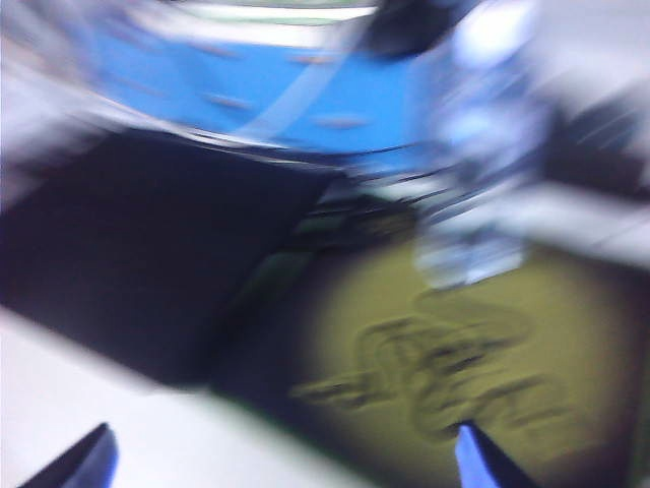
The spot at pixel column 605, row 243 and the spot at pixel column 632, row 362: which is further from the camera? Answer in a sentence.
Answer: The spot at pixel column 605, row 243 lies farther out.
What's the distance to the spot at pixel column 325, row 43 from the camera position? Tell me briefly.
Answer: Depth: 0.44 metres.
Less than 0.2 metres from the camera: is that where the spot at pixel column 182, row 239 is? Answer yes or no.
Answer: no
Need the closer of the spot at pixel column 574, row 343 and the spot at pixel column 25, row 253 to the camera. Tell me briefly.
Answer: Should be the spot at pixel column 574, row 343.
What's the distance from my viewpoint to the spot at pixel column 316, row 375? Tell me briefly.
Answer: Maybe 0.31 metres.
